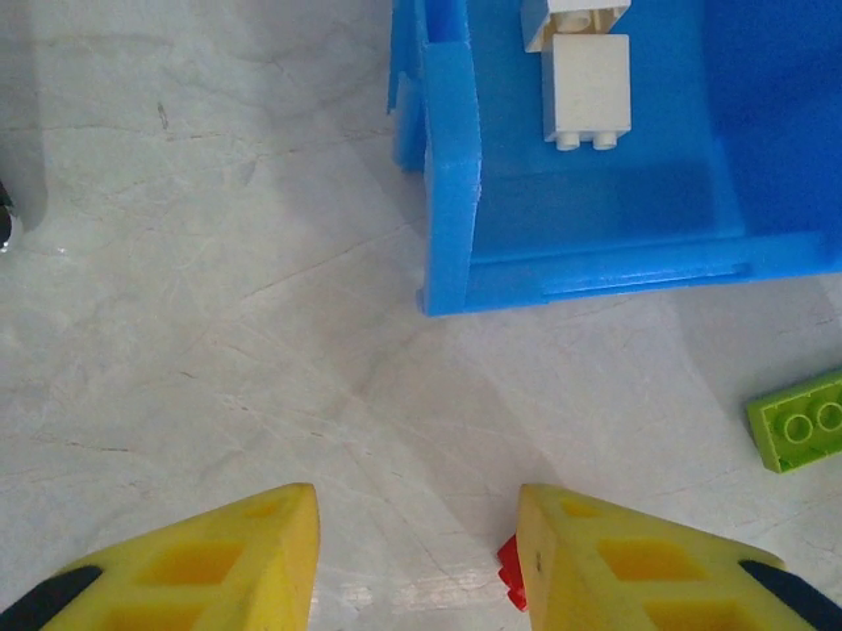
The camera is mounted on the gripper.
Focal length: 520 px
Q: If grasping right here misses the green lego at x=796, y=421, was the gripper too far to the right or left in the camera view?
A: left
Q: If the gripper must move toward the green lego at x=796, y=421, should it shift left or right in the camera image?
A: right
